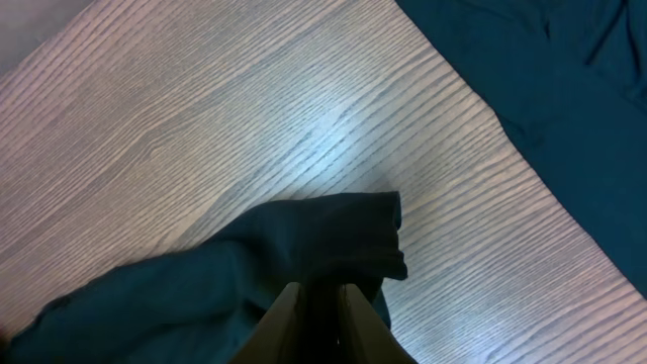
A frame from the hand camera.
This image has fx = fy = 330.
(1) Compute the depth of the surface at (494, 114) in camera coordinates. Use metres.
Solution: I'd estimate 0.314 m.
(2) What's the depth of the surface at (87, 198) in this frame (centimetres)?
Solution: Its depth is about 36.6 cm.
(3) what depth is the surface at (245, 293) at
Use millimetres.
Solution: About 326 mm from the camera.
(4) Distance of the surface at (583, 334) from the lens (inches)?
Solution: The depth is 12.3 in.
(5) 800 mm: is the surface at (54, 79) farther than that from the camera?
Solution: no
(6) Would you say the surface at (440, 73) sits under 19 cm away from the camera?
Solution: no
